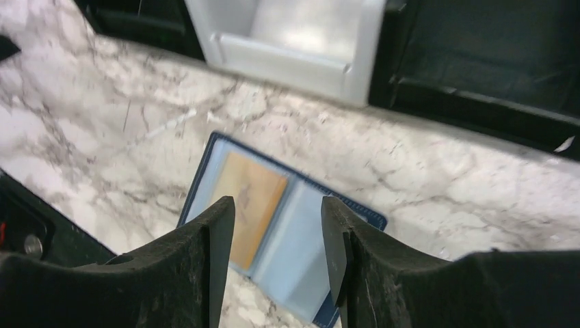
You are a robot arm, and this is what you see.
<question>Looking at this image, if the gripper moves 8 centimetres forward, will the fingertips travel beyond the gold credit card? True or false?</question>
<answer>True</answer>
<question>Vertically in the frame, which direction is the navy card holder at (276, 255) from the gold credit card: down or up?</question>
<answer>down</answer>
<question>Toward which side edge of the image should the gold credit card be moved to line up with the gripper?</question>
<answer>right</answer>
